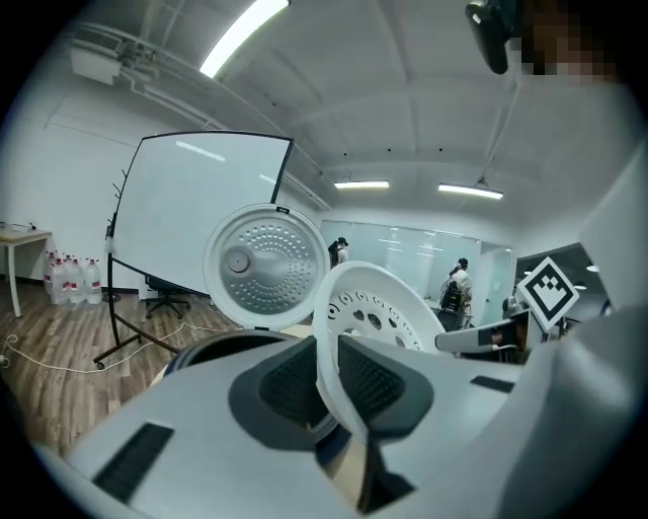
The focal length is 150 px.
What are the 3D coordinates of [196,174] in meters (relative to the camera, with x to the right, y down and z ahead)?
(-0.666, -0.454, 0.596)

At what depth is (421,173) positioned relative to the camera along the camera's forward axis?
2.946m

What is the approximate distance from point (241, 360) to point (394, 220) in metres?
4.248

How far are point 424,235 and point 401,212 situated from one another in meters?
0.850

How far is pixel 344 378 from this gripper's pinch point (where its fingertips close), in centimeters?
3.6

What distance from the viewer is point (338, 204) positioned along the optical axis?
455.3 cm

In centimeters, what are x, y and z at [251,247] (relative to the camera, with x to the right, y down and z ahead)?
(-15.0, -2.8, 29.6)

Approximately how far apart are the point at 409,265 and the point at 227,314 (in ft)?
12.696

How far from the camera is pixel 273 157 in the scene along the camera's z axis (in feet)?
2.155

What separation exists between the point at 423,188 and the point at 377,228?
5.522 feet

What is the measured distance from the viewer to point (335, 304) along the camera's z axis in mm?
154

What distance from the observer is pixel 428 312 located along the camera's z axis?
185 mm

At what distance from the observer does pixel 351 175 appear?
3.775 metres

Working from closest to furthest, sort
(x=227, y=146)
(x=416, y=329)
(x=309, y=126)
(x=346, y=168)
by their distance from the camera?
(x=416, y=329) → (x=227, y=146) → (x=309, y=126) → (x=346, y=168)

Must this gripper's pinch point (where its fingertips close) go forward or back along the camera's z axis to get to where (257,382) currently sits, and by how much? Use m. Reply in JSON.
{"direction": "back", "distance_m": 0.056}

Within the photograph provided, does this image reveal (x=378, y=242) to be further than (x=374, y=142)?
Yes

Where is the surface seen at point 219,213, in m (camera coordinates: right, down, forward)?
(-0.507, -0.233, 0.634)

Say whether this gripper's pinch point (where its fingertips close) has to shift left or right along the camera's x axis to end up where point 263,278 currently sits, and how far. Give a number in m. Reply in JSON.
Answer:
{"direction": "left", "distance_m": 0.135}

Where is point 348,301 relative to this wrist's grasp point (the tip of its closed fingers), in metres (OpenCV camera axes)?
(0.019, -0.010, 0.053)

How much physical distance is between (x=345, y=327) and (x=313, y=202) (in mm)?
4737

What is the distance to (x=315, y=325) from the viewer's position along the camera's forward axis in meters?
0.109

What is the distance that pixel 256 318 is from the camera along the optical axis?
0.296m

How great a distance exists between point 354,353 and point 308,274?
0.880ft

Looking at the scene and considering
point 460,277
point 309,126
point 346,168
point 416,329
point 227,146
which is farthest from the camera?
point 346,168

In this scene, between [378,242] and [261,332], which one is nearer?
[261,332]

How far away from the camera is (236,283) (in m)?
0.285

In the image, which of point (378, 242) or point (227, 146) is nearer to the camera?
point (227, 146)
